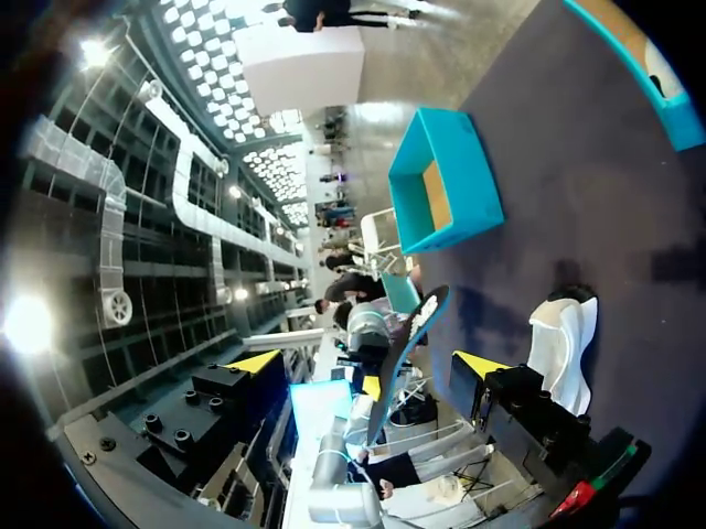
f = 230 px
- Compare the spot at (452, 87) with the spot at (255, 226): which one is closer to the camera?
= spot at (452, 87)
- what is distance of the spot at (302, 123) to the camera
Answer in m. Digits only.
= 6.27
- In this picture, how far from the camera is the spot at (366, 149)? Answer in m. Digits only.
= 4.71
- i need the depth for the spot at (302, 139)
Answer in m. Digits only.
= 6.69
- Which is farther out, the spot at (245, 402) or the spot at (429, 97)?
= spot at (429, 97)
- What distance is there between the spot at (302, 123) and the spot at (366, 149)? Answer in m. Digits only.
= 3.34
